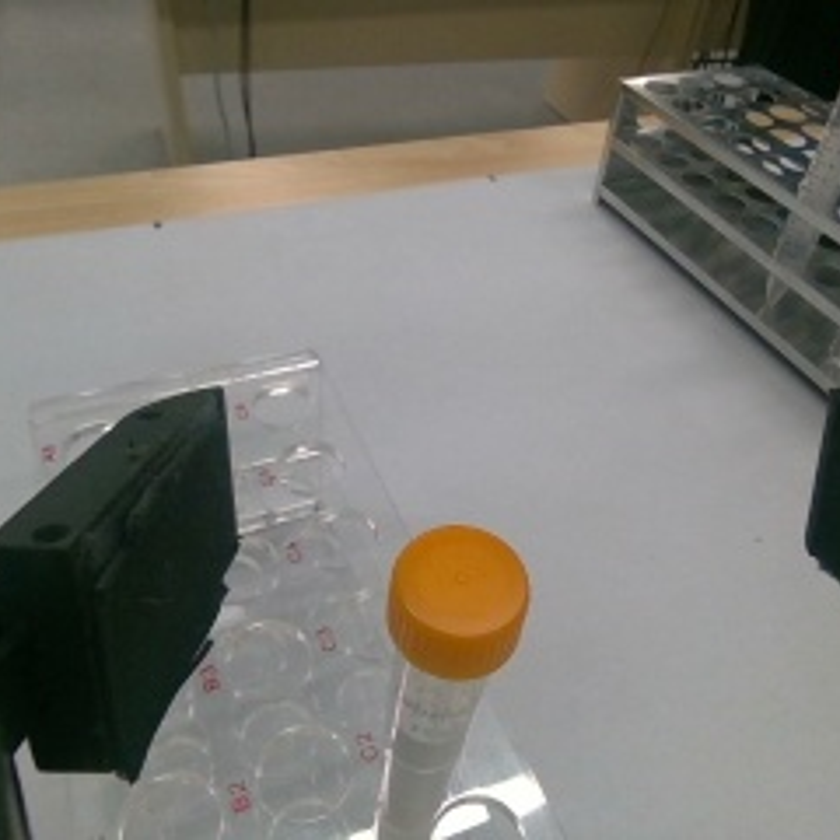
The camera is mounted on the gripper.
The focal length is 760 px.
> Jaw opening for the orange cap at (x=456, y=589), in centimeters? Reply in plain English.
Side to side, the width of the orange cap at (x=456, y=589) is about 2.0 centimeters.
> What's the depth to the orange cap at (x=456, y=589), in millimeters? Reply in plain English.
From the lens, the orange cap at (x=456, y=589) is about 111 millimeters away.
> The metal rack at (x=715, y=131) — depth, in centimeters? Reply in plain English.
Seen from the camera, the metal rack at (x=715, y=131) lies at a depth of 37.4 centimeters.
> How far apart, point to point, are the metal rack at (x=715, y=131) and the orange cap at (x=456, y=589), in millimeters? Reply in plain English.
A straight line from the metal rack at (x=715, y=131) to the orange cap at (x=456, y=589) would be 339 millimeters long.
